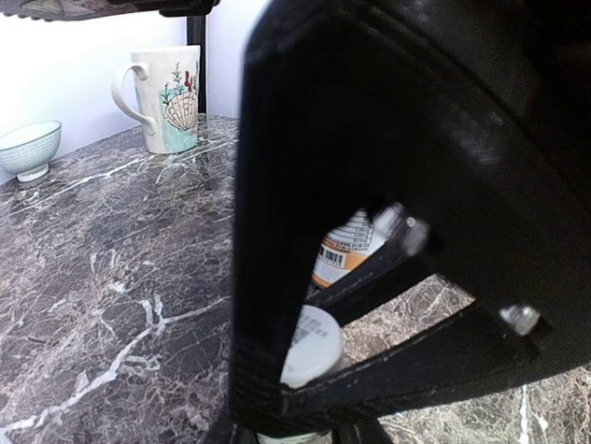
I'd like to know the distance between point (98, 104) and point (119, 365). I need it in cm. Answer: Roughly 48.5 cm.
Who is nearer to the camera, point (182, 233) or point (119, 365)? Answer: Point (119, 365).
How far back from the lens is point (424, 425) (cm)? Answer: Roughly 12.7 cm.
